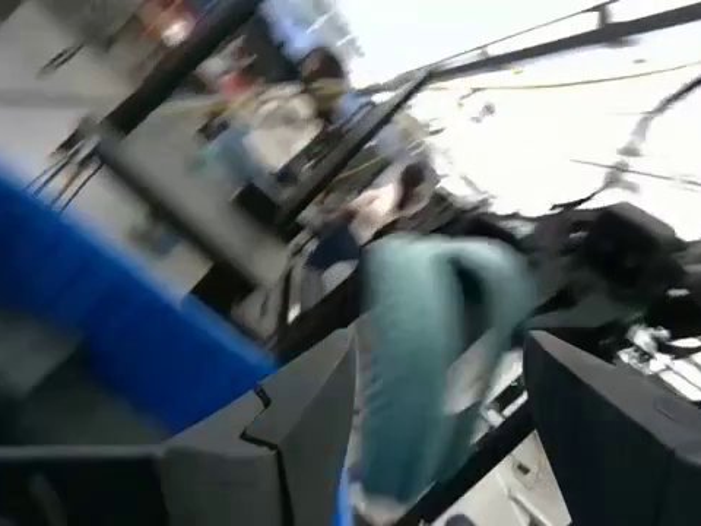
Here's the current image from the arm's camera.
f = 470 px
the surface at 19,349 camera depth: 40.8 cm.
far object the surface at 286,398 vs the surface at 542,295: The surface at 542,295.
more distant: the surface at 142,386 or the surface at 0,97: The surface at 0,97.
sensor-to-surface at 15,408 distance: 38.3 cm.
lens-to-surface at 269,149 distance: 266.2 cm.
